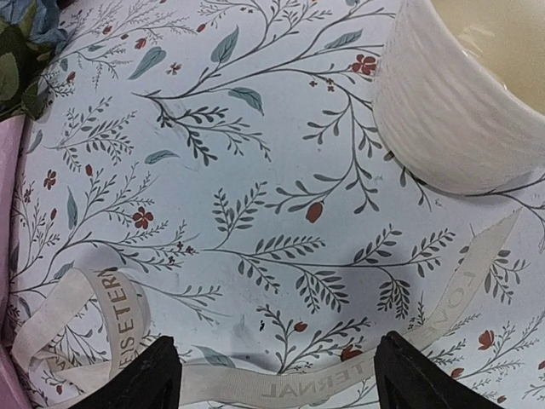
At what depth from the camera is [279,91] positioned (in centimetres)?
16.1

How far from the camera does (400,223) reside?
5.53 inches

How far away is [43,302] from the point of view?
164 mm

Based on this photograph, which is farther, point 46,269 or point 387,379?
point 46,269

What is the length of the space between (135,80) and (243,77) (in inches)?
3.30

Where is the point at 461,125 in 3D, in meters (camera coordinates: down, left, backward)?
(-0.027, -0.065, -0.084)

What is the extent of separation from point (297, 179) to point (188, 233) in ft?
0.221

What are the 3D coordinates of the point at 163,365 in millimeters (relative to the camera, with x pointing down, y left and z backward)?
(53, 36, -80)

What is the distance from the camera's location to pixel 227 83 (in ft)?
0.550

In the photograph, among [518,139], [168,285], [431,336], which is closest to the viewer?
[518,139]

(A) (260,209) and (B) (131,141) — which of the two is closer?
(A) (260,209)

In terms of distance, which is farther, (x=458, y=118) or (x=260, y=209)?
(x=260, y=209)

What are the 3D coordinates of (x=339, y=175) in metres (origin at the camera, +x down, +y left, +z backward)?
(-0.014, -0.034, -0.149)

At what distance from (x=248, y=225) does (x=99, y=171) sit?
0.375 feet

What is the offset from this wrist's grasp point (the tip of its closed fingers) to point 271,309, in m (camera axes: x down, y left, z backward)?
(0.004, 0.003, -0.051)

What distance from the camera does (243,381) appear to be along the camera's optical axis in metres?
0.141

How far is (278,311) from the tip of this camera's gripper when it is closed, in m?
0.051

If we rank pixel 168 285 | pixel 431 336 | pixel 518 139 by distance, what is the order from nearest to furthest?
pixel 518 139 < pixel 431 336 < pixel 168 285

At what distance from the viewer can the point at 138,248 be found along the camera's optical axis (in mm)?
162

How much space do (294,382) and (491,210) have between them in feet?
0.477

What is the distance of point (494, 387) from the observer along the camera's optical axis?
0.115m

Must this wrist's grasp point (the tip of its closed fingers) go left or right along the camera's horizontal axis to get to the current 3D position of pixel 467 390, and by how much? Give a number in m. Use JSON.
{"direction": "right", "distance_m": 0.047}

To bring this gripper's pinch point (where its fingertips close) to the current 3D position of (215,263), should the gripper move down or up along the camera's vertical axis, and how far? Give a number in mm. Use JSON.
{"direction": "up", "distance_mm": 19}

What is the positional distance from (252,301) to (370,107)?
124 mm

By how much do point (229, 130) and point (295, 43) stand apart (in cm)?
7.1

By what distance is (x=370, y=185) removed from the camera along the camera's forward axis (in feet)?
0.478

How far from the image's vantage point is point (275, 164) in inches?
6.12
